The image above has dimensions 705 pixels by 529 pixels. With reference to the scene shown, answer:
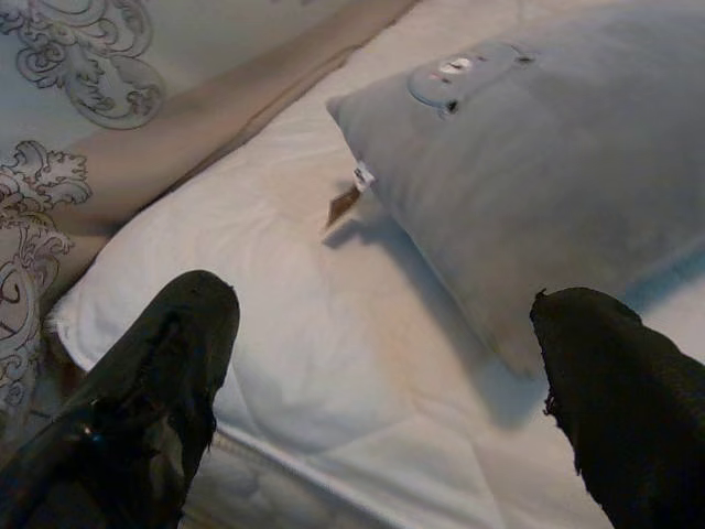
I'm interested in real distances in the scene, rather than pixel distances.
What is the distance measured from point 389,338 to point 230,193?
0.26m

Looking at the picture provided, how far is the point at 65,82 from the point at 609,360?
48.2 cm

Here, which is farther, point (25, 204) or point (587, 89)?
point (25, 204)

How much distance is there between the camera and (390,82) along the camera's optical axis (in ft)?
1.17

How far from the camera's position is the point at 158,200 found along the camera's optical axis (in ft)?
1.64

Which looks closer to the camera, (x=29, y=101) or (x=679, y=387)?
(x=679, y=387)

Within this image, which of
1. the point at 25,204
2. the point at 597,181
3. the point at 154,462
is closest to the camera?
the point at 154,462

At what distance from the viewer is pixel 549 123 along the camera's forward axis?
27.6 centimetres

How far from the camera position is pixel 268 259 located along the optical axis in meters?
0.41

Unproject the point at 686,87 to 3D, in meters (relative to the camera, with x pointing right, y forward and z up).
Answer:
(0.202, 0.270, 0.105)

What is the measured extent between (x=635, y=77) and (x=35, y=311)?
46.4 cm

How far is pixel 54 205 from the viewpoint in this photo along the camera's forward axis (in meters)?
0.40

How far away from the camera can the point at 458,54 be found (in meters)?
0.34

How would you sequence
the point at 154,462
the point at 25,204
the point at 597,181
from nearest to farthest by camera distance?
the point at 154,462 < the point at 597,181 < the point at 25,204

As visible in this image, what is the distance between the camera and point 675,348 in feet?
0.24

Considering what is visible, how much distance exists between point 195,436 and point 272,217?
389 millimetres

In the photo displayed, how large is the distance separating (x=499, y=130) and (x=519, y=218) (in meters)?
0.06

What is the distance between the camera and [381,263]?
0.38 metres

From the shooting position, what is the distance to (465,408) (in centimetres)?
29.6

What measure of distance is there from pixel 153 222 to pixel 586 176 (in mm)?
405

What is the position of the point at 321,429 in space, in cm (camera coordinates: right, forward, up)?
(-2.2, 32.0, -11.9)

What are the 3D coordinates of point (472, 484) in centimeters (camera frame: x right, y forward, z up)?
(7.5, 28.1, -14.0)

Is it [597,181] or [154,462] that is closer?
[154,462]
